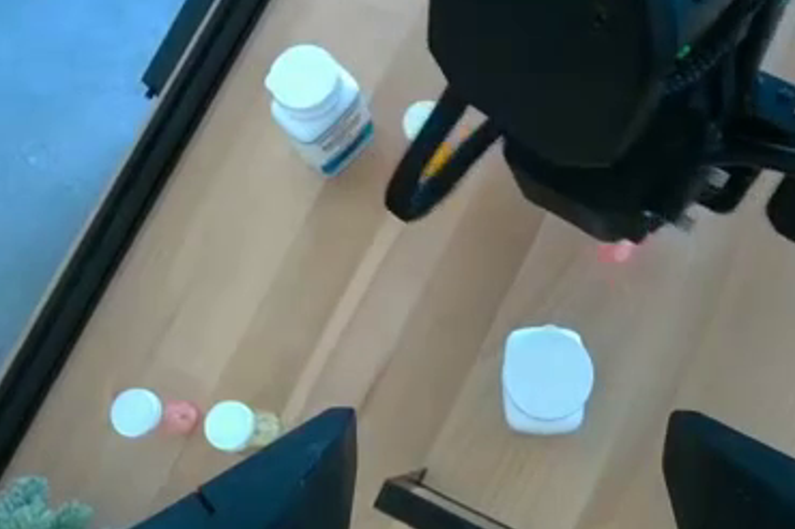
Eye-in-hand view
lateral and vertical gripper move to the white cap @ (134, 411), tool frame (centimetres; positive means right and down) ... -18.6, 11.9
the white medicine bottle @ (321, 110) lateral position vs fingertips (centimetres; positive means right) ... -8.4
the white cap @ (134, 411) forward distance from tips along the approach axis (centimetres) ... 25.0
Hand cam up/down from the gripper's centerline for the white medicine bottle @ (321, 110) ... up
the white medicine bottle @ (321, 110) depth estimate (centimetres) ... 39.6
